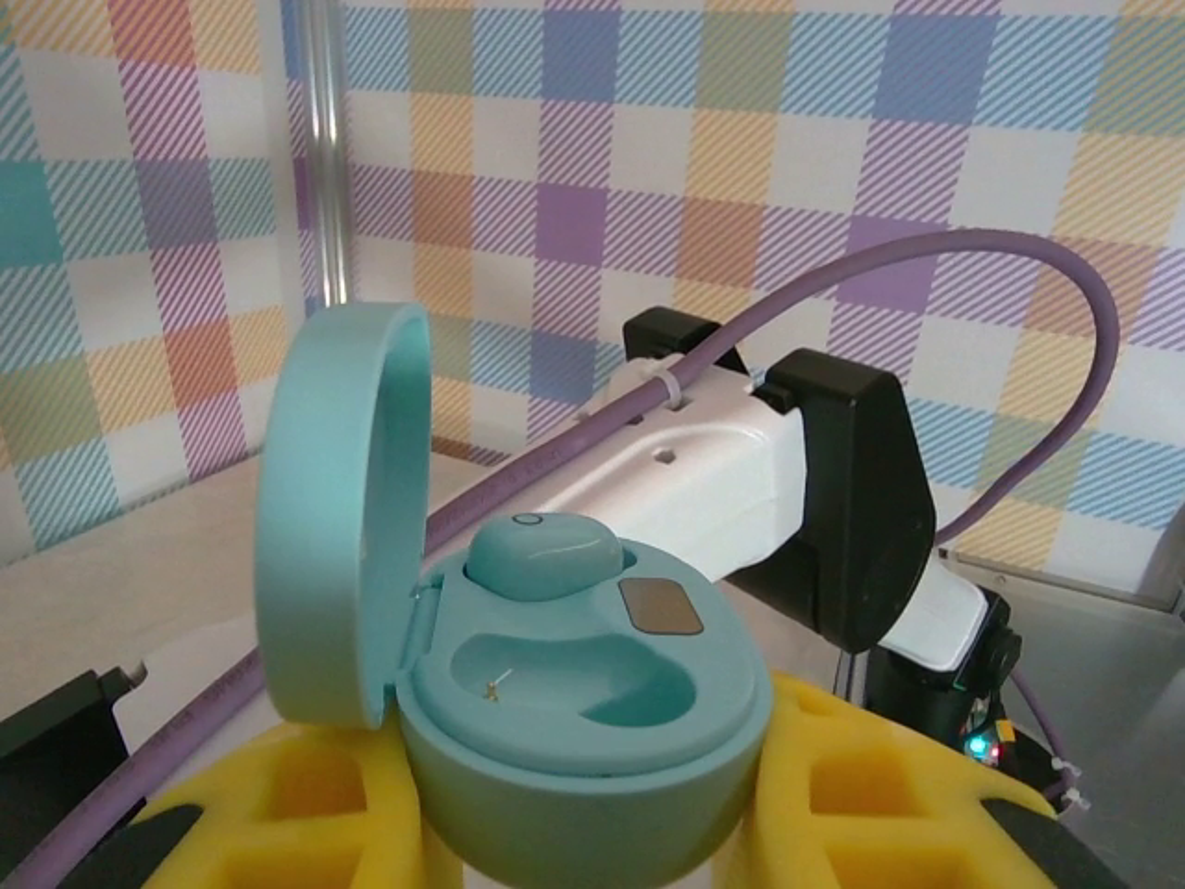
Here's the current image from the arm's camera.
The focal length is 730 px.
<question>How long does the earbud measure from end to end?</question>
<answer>2.0cm end to end.</answer>
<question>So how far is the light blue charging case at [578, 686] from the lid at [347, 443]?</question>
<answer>~3.9cm</answer>
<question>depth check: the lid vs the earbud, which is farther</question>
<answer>I'd go with the earbud.</answer>
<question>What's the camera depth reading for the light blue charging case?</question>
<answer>About 7.7cm.</answer>
